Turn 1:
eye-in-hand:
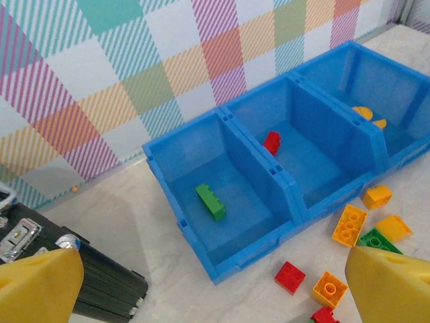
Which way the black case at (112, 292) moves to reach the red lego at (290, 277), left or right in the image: right.
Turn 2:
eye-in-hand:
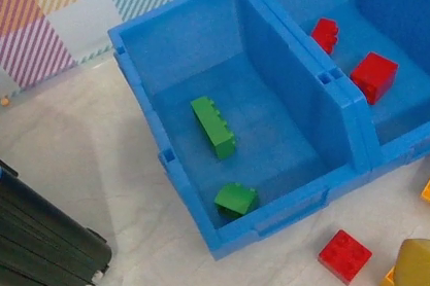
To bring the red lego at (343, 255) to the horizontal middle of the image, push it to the left.
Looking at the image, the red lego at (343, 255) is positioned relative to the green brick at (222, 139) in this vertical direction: down.
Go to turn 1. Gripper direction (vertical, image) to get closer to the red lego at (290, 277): down.
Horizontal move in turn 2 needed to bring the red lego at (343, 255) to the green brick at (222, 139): left.
